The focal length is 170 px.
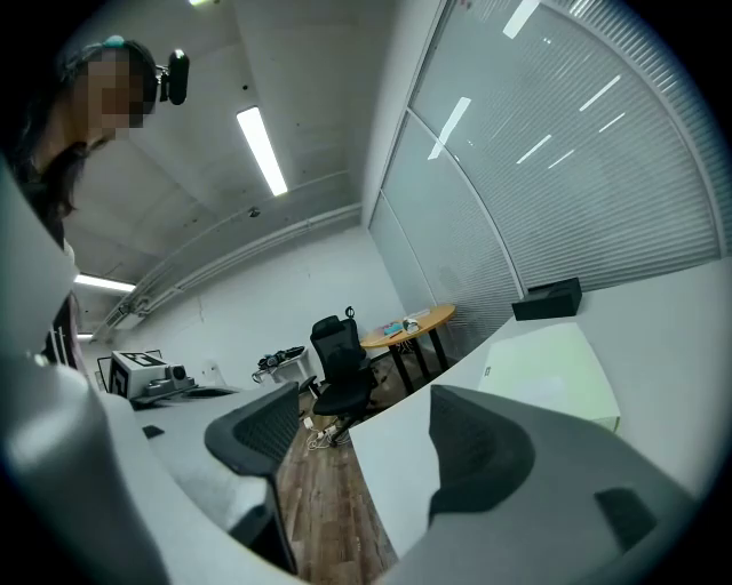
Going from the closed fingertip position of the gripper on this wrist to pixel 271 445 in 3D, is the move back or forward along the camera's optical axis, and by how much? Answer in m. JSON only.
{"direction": "back", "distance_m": 0.050}

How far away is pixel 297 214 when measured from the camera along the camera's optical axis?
9.667 feet

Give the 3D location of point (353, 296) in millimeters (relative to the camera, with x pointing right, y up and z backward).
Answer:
(-214, 5, -2853)

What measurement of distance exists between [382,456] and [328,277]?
2.741 meters

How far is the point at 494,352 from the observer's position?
0.392 meters

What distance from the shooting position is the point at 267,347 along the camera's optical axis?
8.696 ft

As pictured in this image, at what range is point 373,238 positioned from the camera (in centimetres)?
287.1

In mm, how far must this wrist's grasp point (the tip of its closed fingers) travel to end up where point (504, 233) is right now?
1158

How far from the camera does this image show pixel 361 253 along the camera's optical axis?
2.939 m

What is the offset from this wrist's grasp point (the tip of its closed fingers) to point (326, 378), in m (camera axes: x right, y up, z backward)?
(-0.379, -0.734, -1.435)

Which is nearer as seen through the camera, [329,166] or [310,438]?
[310,438]

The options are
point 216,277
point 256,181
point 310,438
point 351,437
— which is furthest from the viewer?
point 216,277

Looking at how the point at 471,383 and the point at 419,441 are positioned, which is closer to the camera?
the point at 419,441

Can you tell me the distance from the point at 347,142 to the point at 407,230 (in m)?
1.725

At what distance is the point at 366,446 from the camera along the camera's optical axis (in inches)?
13.24

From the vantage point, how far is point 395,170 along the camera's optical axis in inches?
59.50

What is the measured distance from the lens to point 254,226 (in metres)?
2.751

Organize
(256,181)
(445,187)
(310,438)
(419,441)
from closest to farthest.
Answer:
1. (419,441)
2. (445,187)
3. (310,438)
4. (256,181)

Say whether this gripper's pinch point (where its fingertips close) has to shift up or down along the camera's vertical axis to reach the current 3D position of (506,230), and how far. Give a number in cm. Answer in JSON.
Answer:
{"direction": "up", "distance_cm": 43.7}

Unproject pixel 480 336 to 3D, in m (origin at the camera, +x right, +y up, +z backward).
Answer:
(1.009, -0.351, -1.344)

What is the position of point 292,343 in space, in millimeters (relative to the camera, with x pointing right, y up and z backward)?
(-1246, -779, -2699)

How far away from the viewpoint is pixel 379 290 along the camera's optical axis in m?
2.885

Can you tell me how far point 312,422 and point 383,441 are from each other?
1.808 m

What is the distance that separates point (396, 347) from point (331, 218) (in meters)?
2.204

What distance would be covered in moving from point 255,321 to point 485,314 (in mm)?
3240

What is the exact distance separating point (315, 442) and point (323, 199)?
350.7cm
